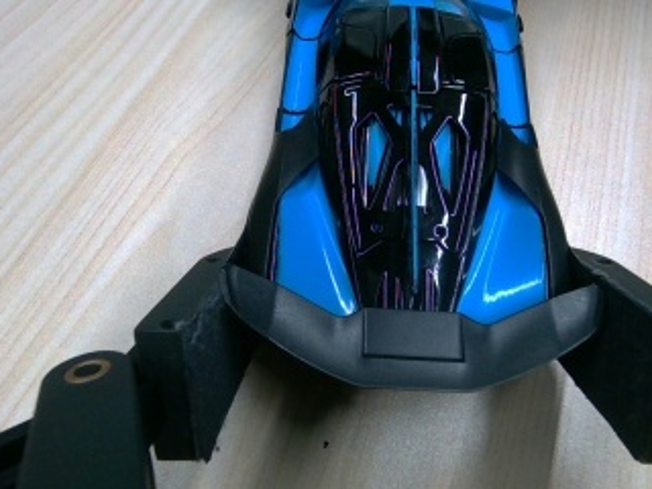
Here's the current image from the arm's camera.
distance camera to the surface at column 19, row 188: 5.2 inches.
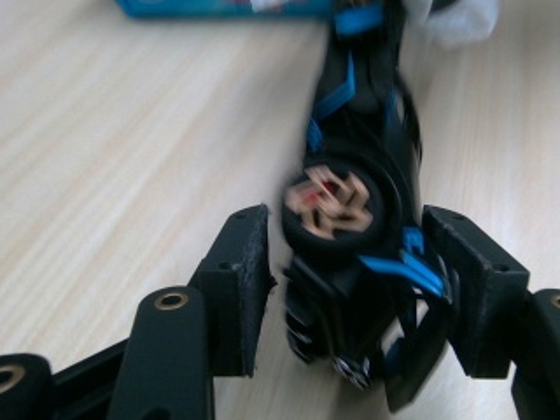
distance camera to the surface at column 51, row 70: 8.8 inches.
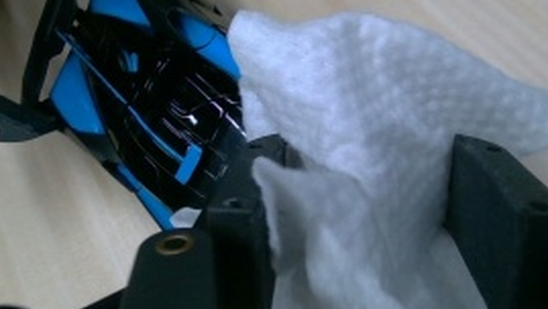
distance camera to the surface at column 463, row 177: 3.4 inches.
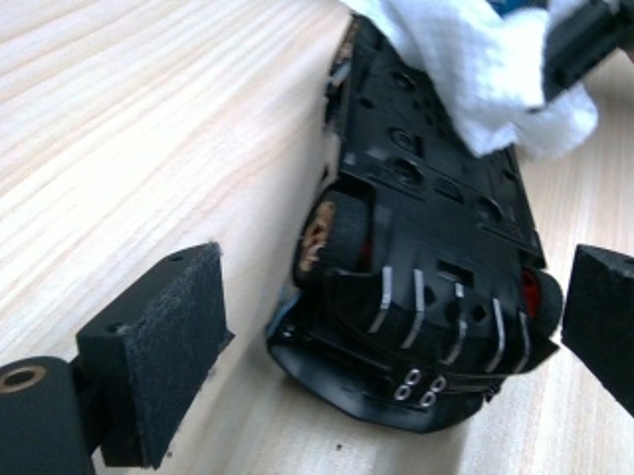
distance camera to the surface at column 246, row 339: 4.8 inches.
